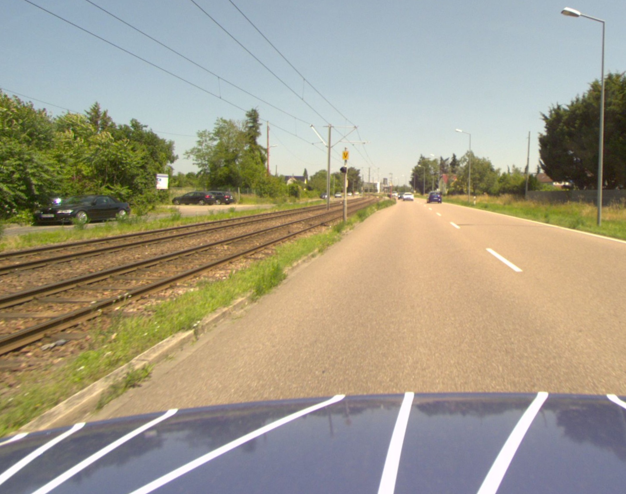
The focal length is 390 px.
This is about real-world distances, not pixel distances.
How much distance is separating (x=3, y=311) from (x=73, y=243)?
7900 mm

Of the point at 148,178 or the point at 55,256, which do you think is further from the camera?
the point at 148,178

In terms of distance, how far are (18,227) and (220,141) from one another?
57050 millimetres

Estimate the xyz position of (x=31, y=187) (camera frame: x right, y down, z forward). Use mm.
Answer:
(-11781, -2805, 20670)

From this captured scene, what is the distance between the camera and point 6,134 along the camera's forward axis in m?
19.8

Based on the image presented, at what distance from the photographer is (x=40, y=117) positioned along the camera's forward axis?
22.2 m

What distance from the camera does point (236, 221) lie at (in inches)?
876

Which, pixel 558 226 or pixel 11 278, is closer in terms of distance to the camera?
pixel 11 278

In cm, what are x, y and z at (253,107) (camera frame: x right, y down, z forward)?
(-1028, -2614, 7605)

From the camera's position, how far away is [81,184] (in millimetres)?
23526

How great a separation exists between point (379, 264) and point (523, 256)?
11.9 feet

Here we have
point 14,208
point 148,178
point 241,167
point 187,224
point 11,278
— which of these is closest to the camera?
point 11,278

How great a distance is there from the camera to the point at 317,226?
19450 mm

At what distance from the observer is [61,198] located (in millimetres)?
23753

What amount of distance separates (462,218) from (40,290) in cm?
1942

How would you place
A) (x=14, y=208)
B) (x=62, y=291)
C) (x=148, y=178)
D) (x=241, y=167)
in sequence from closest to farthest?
(x=62, y=291) < (x=14, y=208) < (x=148, y=178) < (x=241, y=167)

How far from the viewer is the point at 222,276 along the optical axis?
8730mm

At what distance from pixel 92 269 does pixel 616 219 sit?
2093 centimetres

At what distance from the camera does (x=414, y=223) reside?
1988cm

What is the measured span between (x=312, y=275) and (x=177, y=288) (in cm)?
240

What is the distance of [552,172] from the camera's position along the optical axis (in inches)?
1355

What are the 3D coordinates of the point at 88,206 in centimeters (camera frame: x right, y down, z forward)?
(-978, -205, 2103)

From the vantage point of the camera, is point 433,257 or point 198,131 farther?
point 198,131
